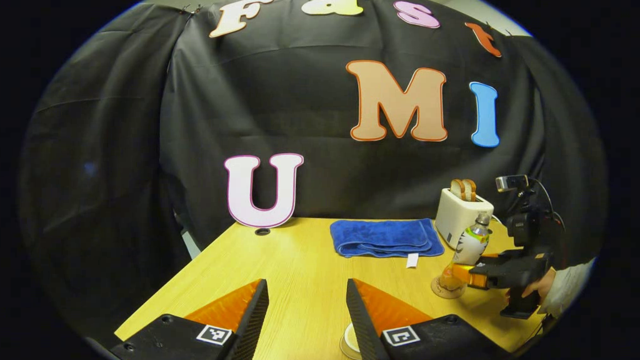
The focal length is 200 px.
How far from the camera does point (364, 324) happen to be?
0.246 feet

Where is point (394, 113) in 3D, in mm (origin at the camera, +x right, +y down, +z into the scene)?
(234, -240, 568)

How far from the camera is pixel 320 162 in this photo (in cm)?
65.8

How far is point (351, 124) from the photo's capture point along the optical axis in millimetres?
604

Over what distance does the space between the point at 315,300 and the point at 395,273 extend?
0.207 metres

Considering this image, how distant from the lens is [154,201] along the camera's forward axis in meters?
0.594

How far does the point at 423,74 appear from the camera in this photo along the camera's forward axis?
50.7 cm

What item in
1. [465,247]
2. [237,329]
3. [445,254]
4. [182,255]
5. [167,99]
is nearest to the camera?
[237,329]

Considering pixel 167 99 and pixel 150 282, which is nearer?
pixel 150 282

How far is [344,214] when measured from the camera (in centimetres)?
70.5

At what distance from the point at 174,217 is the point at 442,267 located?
1.002 metres

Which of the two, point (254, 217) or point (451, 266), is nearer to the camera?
point (451, 266)

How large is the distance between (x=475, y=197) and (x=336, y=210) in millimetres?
491

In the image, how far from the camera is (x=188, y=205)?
0.723 metres

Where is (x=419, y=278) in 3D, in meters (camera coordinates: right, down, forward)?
(0.238, 0.254, 0.375)

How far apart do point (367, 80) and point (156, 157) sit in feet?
2.746

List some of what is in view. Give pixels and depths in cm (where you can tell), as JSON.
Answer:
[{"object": "towel", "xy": [382, 237], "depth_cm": 53.8}, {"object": "bottle", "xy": [470, 245], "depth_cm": 26.0}, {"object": "teacup", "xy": [349, 341]}, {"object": "toaster", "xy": [460, 214], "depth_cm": 44.0}, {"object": "coaster", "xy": [448, 289], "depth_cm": 30.2}]

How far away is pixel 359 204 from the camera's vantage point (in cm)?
68.8
